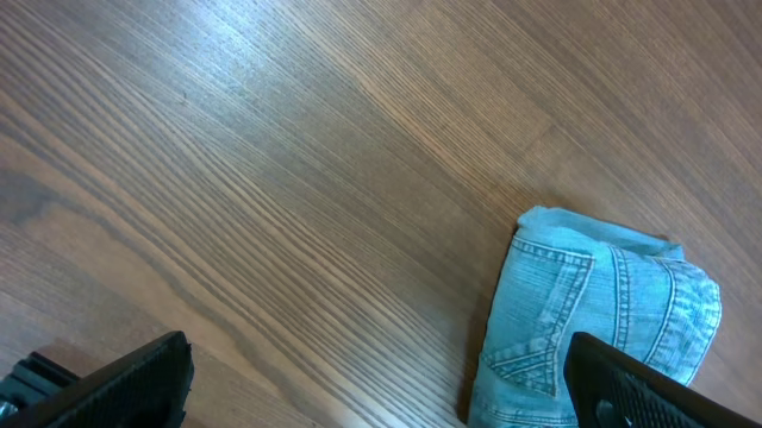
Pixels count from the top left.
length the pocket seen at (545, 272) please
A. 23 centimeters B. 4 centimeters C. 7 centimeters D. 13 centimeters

D

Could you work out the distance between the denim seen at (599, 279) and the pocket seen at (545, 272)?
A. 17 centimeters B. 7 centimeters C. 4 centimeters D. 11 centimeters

C

